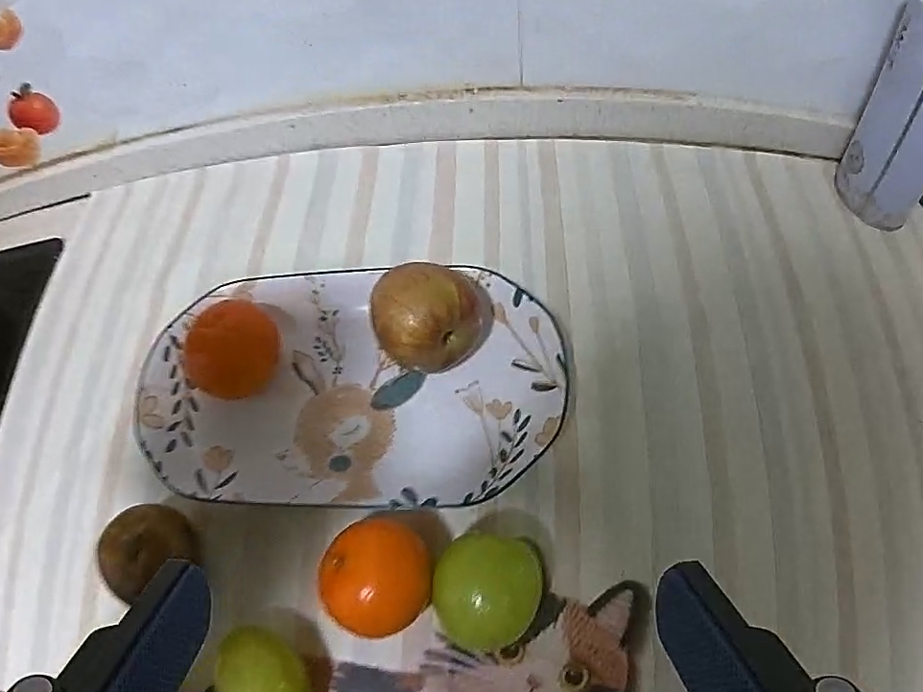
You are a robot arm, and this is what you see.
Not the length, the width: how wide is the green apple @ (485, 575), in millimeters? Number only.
53
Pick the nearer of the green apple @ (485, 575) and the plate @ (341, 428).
green apple
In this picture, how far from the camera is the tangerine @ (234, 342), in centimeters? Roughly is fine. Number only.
34
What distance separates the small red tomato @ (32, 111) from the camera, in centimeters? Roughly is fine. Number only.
42
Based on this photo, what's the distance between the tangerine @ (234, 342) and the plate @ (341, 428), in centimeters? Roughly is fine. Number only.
8
